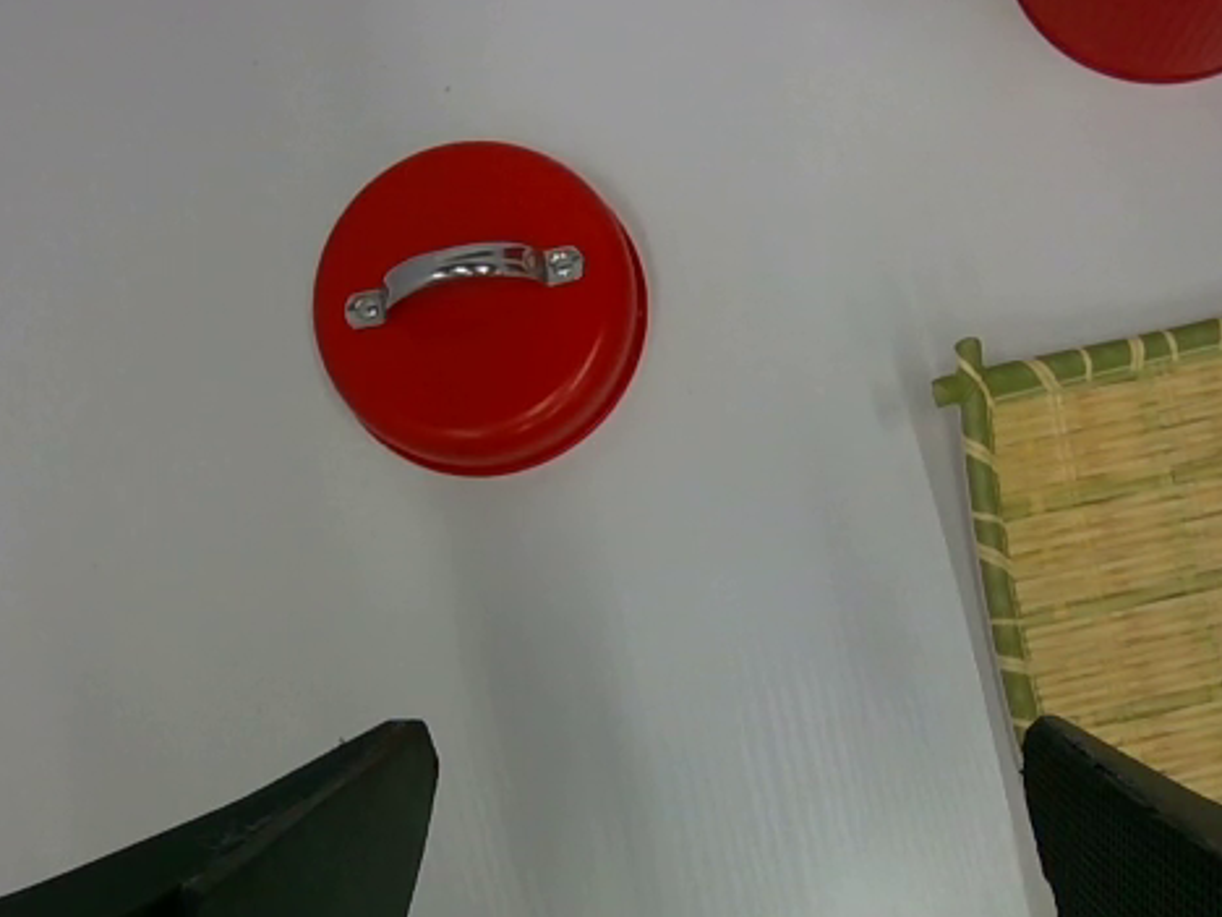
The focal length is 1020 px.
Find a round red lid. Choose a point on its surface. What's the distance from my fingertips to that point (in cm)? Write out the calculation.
Where the fingertips would meet: pixel (719, 744), depth ≈ 14.9 cm
Round red lid: pixel (481, 291), depth ≈ 32.0 cm
Ahead = object depth − fingertip depth = 32.0 − 14.9 = 17.1 cm
Right of the fingertips ≈ -7.4 cm
Down from the fingertips ≈ -12.0 cm
Distance = √(ahead² + right² + down²) = √(17.1² + (-7.4)² + (-12.0)²) = 22.2 cm
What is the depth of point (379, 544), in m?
0.341
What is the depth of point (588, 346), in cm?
31.9
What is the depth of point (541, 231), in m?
0.323
